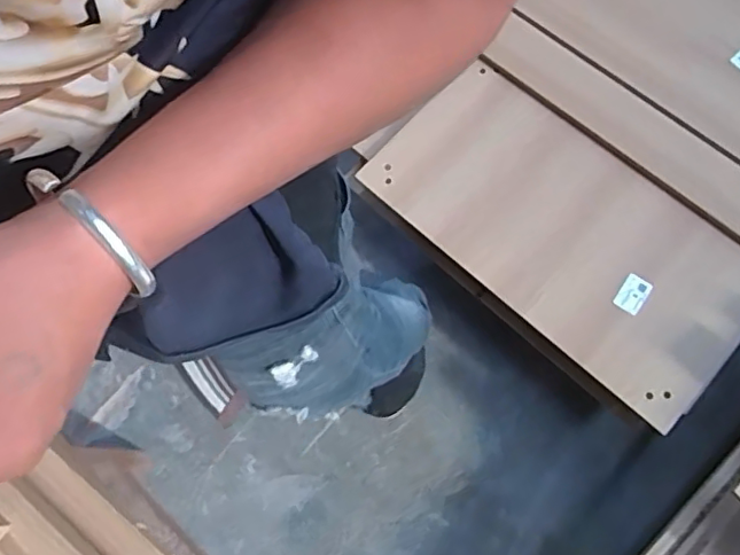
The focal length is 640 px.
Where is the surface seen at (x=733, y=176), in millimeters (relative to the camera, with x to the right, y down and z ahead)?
(594, -166, 1010)

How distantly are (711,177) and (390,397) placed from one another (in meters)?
0.661

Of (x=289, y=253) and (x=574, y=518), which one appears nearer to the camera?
(x=289, y=253)

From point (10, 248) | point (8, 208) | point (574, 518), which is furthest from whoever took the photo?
point (574, 518)

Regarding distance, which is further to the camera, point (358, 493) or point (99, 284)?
point (358, 493)

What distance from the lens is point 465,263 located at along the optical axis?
3.384 ft

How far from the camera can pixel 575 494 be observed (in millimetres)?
1111

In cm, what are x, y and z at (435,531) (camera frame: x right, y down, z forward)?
(11.5, 43.8, 112.4)

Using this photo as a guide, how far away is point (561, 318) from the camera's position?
39.24 inches

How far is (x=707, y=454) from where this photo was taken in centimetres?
103.4

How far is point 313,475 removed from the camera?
1.158 meters

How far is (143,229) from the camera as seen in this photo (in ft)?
0.847

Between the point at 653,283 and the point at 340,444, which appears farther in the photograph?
the point at 340,444

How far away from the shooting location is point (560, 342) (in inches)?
38.96

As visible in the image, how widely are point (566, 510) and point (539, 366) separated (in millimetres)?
249

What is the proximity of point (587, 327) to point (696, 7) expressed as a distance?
2.220ft

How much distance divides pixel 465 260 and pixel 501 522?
46.8 cm

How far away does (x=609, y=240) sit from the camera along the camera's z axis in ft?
3.348

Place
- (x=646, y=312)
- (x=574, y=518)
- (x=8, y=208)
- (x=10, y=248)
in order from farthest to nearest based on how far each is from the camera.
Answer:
(x=574, y=518), (x=646, y=312), (x=8, y=208), (x=10, y=248)

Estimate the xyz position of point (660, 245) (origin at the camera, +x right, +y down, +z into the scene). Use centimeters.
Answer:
(47.1, -5.1, 101.4)

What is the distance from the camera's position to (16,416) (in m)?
0.226

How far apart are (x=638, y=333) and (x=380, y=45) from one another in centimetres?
83.2

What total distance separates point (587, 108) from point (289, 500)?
855 mm
